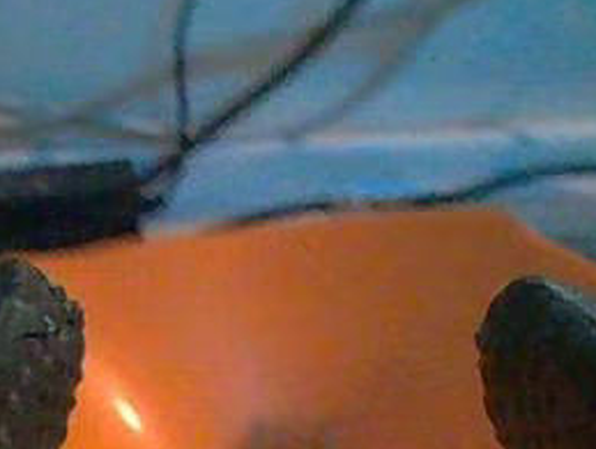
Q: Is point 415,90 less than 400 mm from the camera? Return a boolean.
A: False
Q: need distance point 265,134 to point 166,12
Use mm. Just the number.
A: 81
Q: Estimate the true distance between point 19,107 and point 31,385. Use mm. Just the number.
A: 404
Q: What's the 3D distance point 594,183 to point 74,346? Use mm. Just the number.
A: 439
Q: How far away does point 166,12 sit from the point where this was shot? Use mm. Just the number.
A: 453
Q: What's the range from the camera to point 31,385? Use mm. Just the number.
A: 86
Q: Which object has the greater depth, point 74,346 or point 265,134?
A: point 265,134
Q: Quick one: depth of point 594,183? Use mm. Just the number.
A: 502
